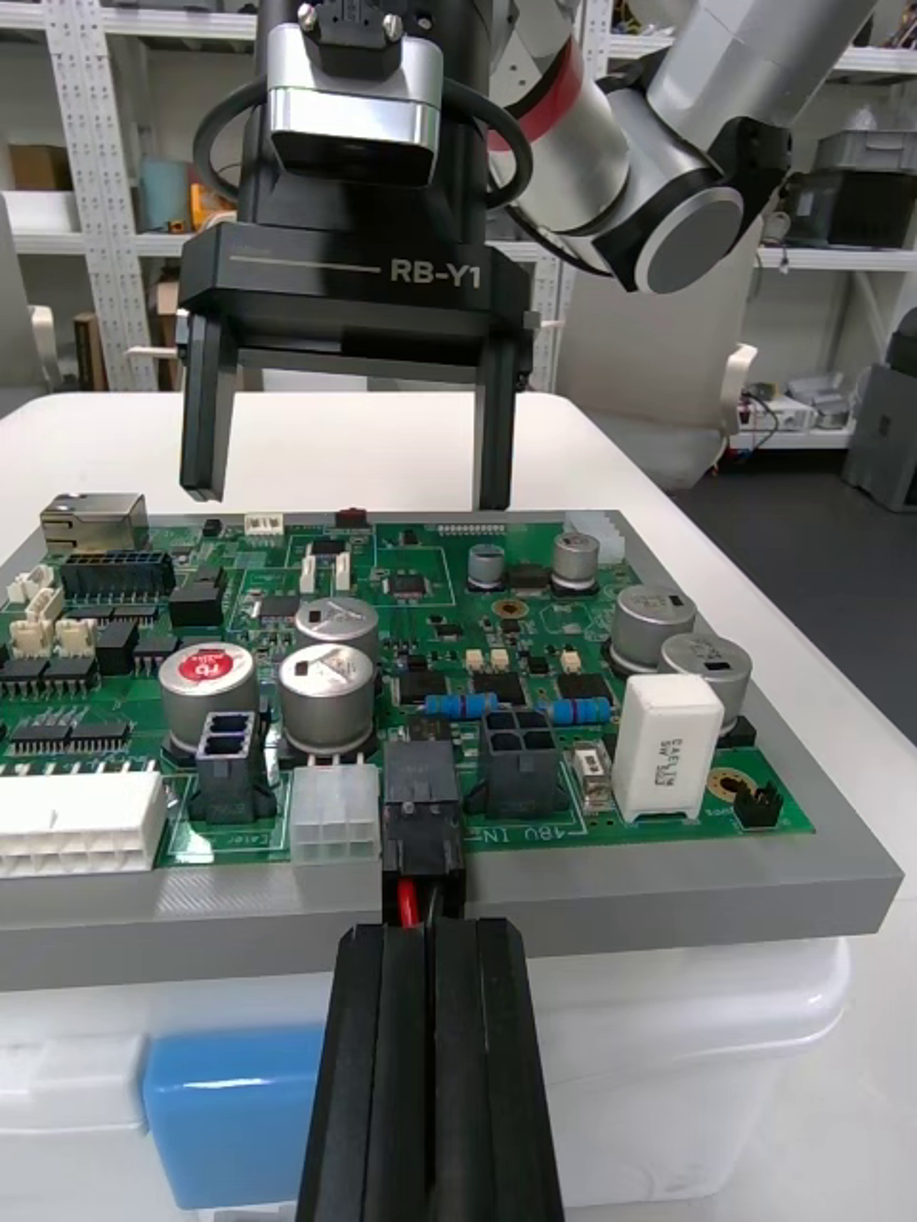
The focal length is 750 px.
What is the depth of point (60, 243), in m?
2.447
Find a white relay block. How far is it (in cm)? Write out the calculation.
Location: (660, 743)
Opposite edges: (655, 815), (679, 674)
Apparent size = √((679 - 655)² + (815 - 674)²) = 143 px
Actual size ≈ 2.6 cm
Depth = focal length · actual size / apparent size = 750 · 2.6 / 143 = 13.6 cm
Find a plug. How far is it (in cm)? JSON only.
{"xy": [421, 804], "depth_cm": 11.7}
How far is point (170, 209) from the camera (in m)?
2.584
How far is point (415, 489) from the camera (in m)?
0.708
